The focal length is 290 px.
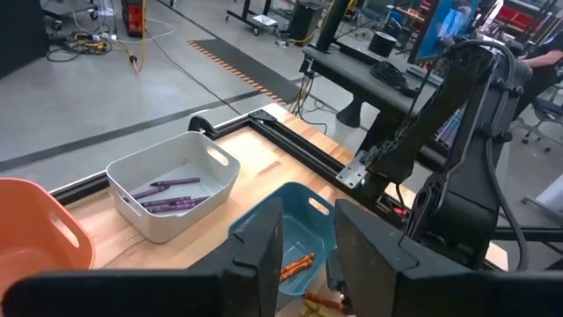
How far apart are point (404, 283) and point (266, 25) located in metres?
4.667

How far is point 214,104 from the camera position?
243.7 cm

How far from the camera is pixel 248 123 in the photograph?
78.7 cm

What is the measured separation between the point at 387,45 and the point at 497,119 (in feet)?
3.441

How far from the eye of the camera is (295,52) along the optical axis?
162.13 inches

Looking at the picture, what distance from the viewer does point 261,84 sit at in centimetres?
300.3

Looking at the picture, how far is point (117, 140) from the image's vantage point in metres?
1.781

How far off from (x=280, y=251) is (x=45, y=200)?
376 mm

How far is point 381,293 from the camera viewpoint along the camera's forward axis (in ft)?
0.221

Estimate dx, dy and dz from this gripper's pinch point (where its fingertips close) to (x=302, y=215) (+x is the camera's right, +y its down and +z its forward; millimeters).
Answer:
(26, 88, 457)

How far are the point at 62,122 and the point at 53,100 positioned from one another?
260mm

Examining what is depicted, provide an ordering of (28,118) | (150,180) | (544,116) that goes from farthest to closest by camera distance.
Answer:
1. (544,116)
2. (28,118)
3. (150,180)

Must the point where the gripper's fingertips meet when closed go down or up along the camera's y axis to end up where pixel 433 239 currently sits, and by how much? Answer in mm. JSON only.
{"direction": "down", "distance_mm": 65}

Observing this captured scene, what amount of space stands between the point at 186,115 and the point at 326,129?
1.283 meters

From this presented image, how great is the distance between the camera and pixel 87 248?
31.1 cm

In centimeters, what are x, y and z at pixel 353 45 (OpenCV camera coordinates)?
(28.2, -47.1, 115.6)

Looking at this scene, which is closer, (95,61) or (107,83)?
(107,83)

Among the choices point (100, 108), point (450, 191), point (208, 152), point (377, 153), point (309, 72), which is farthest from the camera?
point (100, 108)

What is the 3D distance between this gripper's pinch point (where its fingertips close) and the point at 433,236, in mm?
256

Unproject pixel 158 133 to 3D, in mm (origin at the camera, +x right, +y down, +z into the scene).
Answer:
(-861, -190, 1950)

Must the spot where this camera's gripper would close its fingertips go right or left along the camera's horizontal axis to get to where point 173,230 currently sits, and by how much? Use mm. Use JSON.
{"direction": "left", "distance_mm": 184}

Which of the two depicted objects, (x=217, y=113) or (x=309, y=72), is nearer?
(x=309, y=72)

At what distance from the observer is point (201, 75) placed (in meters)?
2.774

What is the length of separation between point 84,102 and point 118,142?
1.605 feet

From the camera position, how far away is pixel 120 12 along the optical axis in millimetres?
3230

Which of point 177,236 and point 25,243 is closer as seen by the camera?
point 25,243

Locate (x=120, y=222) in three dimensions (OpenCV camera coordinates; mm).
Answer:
(-268, 100, 462)
